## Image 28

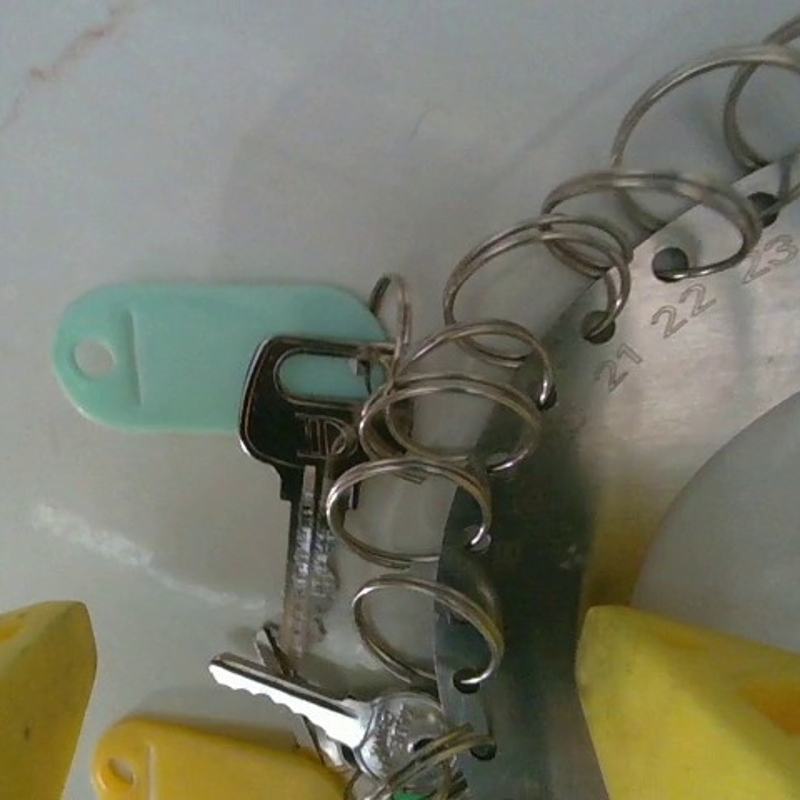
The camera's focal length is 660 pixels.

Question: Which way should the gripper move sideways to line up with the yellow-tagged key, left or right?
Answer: Left

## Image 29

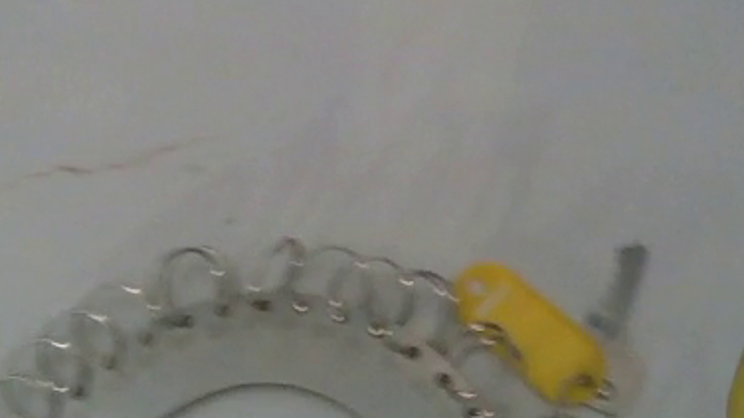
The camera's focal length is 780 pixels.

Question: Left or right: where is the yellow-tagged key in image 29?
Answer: Right

